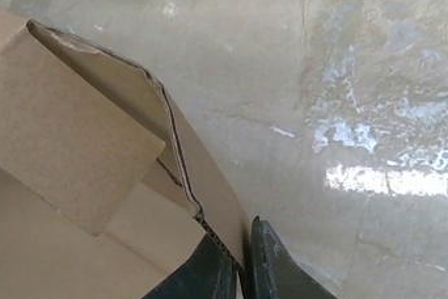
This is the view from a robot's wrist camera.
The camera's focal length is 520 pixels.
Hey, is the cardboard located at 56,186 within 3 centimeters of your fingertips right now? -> No.
